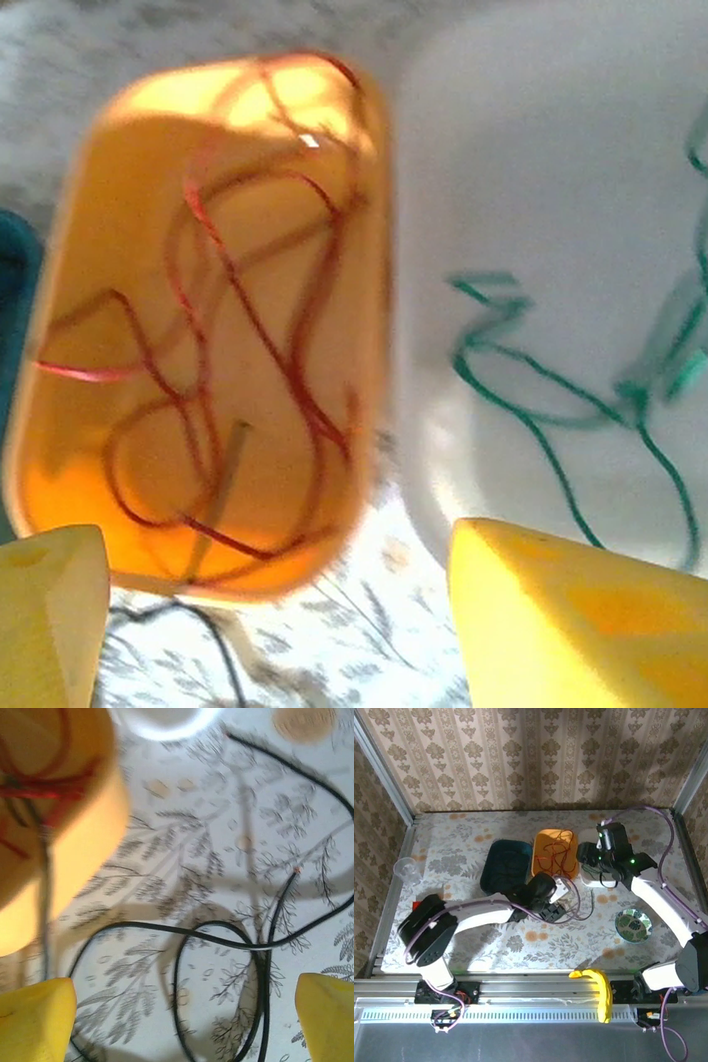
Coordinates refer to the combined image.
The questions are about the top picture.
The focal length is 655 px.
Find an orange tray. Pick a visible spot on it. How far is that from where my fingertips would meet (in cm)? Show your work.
Where the fingertips would meet: at (278, 554), depth ≈ 9.3 cm
Orange tray: at (90, 207), depth ≈ 33.7 cm
Forward = object depth − fingertip depth = 33.7 − 9.3 = 24.4 cm
Right of the fingertips ≈ -9.4 cm
Down from the fingertips ≈ -8.7 cm
Distance = √(forward² + right² + down²) = √(24.4² + (-9.4)² + (-8.7)²) = 27.6 cm
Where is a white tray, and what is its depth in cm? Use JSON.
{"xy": [533, 124], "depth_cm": 32.2}
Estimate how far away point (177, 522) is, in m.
0.313
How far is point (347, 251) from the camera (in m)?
0.333
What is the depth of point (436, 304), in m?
0.306
